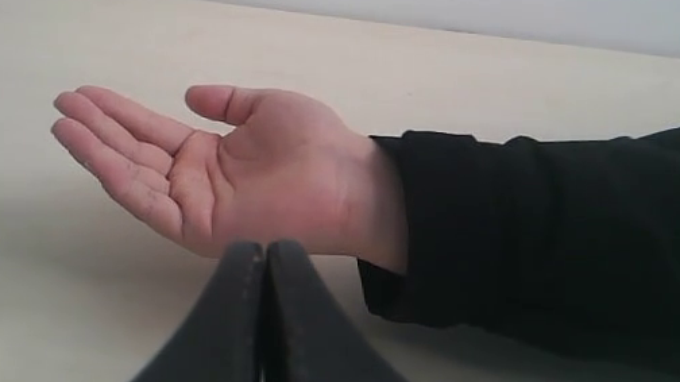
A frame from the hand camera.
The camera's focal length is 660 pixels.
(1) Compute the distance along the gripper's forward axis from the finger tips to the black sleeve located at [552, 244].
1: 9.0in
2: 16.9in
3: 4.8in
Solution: 3: 4.8in
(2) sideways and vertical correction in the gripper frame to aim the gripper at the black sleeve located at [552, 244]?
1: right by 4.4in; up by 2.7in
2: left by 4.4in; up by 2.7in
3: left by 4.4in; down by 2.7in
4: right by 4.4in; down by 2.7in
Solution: 4: right by 4.4in; down by 2.7in
